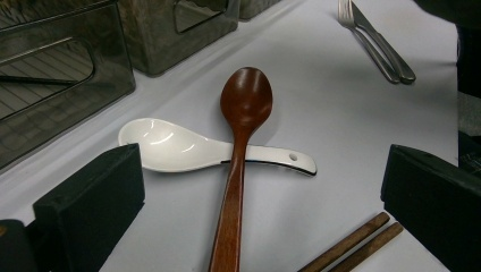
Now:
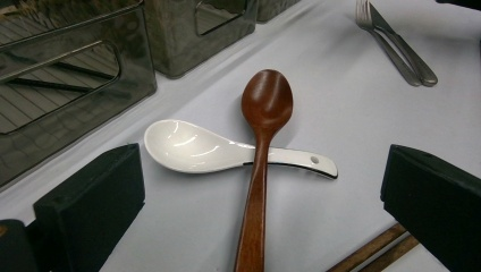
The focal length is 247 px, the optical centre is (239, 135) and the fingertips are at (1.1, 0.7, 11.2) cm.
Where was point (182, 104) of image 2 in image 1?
[161, 103]
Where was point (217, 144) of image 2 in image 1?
[194, 142]
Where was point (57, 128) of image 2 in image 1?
[27, 128]
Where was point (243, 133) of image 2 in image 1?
[221, 131]
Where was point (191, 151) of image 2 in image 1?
[167, 150]
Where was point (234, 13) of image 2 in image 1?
[216, 10]
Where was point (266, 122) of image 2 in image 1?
[244, 120]
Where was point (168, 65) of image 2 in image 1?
[147, 63]
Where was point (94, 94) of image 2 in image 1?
[68, 92]
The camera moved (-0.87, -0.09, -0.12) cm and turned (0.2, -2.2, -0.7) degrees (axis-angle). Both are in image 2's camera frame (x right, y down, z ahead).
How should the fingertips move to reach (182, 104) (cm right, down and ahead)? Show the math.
Match in image 1: (161, 103)
Lens distortion: small
Without the rotation = (161, 103) rotated by (-0.2, 2.2, 0.7) degrees = (172, 103)
Shift in x = 172 - 182 = -10 px
Pixels from centre = 172 - 239 = -67 px
Depth = (focal length * move right - pixels from centre * move ahead) / shift = (247 * (-0.87) - (-67) * (-0.12)) / (-10) = (-214.89 - 8.04) / (-10) = -222.93 / (-10) = 22.3 cm
Right of the camera = (x - centre x) * depth / focal length = (182 - 239) * 22.3 / 247 = -5.1 cm
Down from the camera = (y - centre y) * depth / focal length = (104 - 135) * 22.3 / 247 = -2.8 cm
From the fingertips = (right, down, depth) - fingertips = (-5.1, -2.8, 22.3) - (1.1, 0.7, 11.2) = (-6.2, -3.5, 11.1) cm
If I closed now, would that point be between the fingertips? no
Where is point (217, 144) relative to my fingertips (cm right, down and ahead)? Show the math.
Match in image 1: (194, 142)
Lens distortion: small
Without the rotation = (194, 142) rotated by (-0.2, 2.2, 0.7) degrees = (204, 142)
Shift in x = 204 - 217 = -13 px
Pixels from centre = 204 - 239 = -35 px
Depth = (focal length * move right - pixels from centre * move ahead) / shift = (247 * (-0.87) - (-35) * (-0.12)) / (-13) = (-214.89 - 4.2) / (-13) = -219.09 / (-13) = 16.9 cm
Right of the camera = (x - centre x) * depth / focal length = (217 - 239) * 16.9 / 247 = -1.5 cm
Down from the camera = (y - centre y) * depth / focal length = (144 - 135) * 16.9 / 247 = 0.6 cm
From the fingertips = (right, down, depth) - fingertips = (-1.5, 0.6, 16.9) - (1.1, 0.7, 11.2) = (-2.6, -0.1, 5.7) cm
If I closed now, would that point be between the fingertips? no
